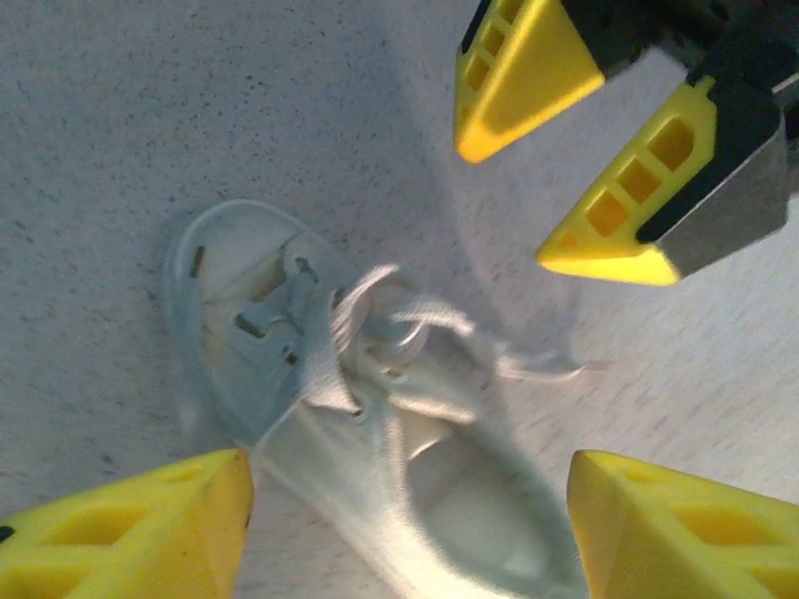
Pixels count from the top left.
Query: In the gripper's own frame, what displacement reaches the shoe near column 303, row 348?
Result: left: 0.040 meters, down: 0.031 meters and forward: 0.093 meters
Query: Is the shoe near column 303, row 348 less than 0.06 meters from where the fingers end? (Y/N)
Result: N
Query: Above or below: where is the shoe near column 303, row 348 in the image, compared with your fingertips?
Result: above
